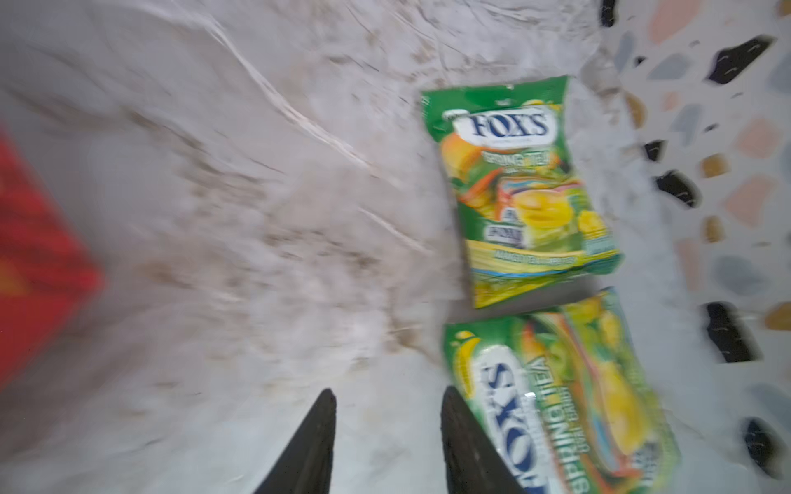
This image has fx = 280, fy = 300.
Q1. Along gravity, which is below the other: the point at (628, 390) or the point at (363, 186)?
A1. It's the point at (363, 186).

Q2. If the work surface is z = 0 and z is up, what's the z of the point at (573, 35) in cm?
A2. It's 0.0 centimetres up.

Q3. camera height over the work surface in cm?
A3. The camera is at 20.9 centimetres.

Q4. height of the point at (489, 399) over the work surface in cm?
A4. It's 2.8 centimetres up.

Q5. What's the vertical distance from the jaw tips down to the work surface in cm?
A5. I'd estimate 10.7 centimetres.

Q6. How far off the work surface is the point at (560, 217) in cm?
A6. It's 3.7 centimetres up.

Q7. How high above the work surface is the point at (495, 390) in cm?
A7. It's 2.8 centimetres up.

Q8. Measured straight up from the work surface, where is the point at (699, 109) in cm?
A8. It's 1.7 centimetres up.

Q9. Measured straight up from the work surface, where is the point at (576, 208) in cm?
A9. It's 3.4 centimetres up.

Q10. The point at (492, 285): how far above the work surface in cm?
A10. It's 2.7 centimetres up.

